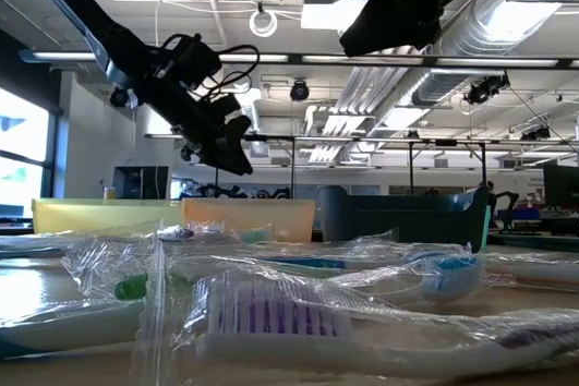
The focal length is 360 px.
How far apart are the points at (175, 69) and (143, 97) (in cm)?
7.1
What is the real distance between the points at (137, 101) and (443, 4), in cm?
40.4
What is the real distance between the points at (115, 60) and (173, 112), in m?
0.10
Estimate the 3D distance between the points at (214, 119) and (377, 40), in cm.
28.2
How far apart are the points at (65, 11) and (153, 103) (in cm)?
16.1
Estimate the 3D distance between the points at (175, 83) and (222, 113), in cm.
8.8
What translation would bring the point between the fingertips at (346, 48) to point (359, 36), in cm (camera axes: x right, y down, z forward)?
0.9, -0.2, -2.7
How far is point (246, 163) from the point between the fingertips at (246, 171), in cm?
2.9
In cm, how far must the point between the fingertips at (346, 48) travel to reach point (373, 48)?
3.2
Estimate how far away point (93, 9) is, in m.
0.49
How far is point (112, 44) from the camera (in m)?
0.49
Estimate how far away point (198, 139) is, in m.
0.56
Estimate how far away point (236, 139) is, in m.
0.52
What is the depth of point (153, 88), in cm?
51.9
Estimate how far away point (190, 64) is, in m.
0.55
